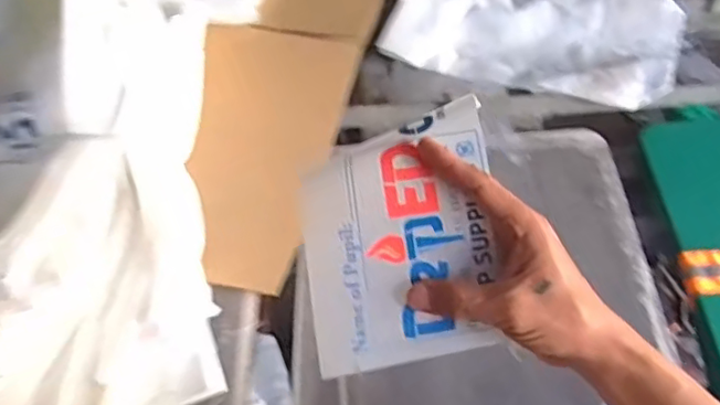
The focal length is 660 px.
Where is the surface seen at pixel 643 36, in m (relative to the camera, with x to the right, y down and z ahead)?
(0.424, -0.248, 0.919)

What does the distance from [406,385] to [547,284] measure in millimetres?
333

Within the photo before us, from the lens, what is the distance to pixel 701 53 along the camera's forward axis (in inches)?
75.04

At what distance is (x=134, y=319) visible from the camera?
62.8cm

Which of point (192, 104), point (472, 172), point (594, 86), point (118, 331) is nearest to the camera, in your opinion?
point (472, 172)

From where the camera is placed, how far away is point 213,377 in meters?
0.633

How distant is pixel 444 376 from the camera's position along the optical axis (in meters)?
0.682

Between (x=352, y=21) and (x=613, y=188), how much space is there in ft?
1.388

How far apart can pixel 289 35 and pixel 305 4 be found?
5.2 cm

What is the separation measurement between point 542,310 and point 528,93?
1.934 feet

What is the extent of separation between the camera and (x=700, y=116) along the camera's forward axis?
874 millimetres

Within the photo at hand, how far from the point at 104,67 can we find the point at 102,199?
140 millimetres

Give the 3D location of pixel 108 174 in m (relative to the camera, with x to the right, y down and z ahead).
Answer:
(-0.235, -0.028, 0.668)

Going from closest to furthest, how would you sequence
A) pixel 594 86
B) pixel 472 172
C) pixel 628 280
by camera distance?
pixel 472 172 → pixel 628 280 → pixel 594 86

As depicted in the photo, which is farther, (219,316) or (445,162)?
(219,316)

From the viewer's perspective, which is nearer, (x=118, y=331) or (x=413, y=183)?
(x=413, y=183)

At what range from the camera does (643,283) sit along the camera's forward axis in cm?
71.8

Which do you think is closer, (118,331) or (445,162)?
(445,162)

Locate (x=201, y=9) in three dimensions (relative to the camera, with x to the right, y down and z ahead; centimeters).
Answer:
(-19.2, -23.9, 82.9)

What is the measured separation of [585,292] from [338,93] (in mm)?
600

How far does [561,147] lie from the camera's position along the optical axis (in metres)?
0.840

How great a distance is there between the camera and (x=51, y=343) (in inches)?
23.68

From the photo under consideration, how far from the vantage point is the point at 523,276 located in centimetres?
38.0
